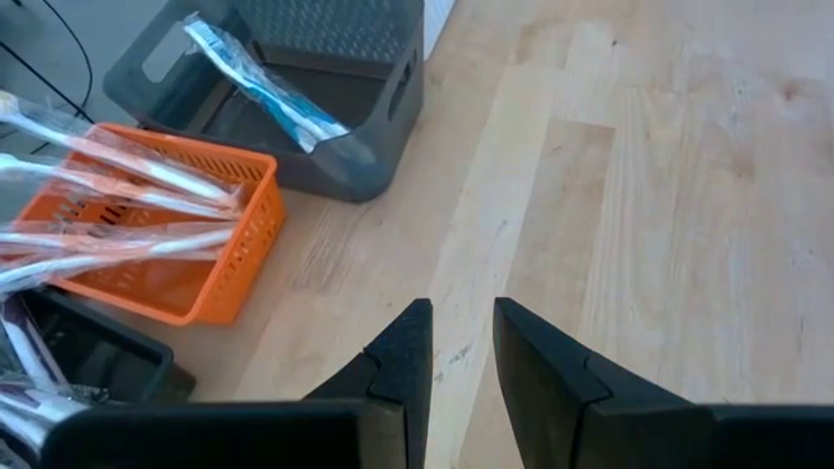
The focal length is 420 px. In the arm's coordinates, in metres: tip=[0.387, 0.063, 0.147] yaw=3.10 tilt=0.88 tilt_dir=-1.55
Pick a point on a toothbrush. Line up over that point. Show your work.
Toothbrush: at (151, 196)
Where the gripper would land: (462, 405)
Offset right in the picture ≈ -0.205 m
Offset up in the picture ≈ 0.133 m
Picture right, in the arm's axes = (cos(yaw), sin(yaw)) = (cos(3.10), sin(3.10)) = (-0.999, 0.042)
Picture up, in the arm's axes = (-sin(yaw), cos(yaw)) = (-0.042, -0.999)
Move = offset right · picture right + offset up · picture up = -0.205 · (-0.999, 0.042) + 0.133 · (-0.042, -0.999) = (0.199, -0.141) m
Goal = tip + move = (0.387, 0.063) + (0.199, -0.141) = (0.586, -0.078) m
Distance to move = √(0.199² + (-0.141)²) = 0.244 m
Already lined up (within 0.02 m)? 0.244 ≥ 0.02, so no
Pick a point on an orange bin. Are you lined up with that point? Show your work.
Orange bin: at (180, 292)
Where the gripper would land: (462, 405)
Offset right in the picture ≈ -0.190 m
Offset up in the picture ≈ 0.076 m
Picture right, in the arm's axes = (cos(yaw), sin(yaw)) = (cos(3.10), sin(3.10)) = (-0.999, 0.042)
Picture up, in the arm's axes = (-sin(yaw), cos(yaw)) = (-0.042, -0.999)
Move = offset right · picture right + offset up · picture up = -0.190 · (-0.999, 0.042) + 0.076 · (-0.042, -0.999) = (0.187, -0.084) m
Goal = tip + move = (0.387, 0.063) + (0.187, -0.084) = (0.574, -0.021) m
Distance to move = √(0.187² + (-0.084)²) = 0.205 m
Lined up (within 0.02 m)? 0.205 ≥ 0.02, so no
